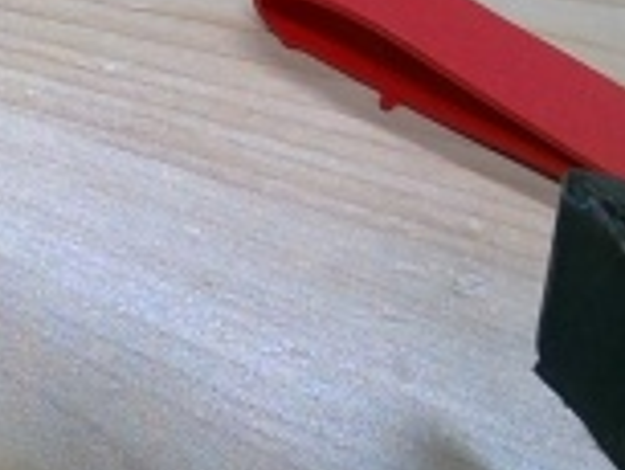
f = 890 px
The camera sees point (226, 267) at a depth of 13.1 cm.
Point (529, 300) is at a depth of 13.5 cm.
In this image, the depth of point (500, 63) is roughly 14.2 cm.
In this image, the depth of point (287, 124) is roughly 14.7 cm.
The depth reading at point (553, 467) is 12.1 cm.
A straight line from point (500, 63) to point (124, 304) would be 6.9 cm long.
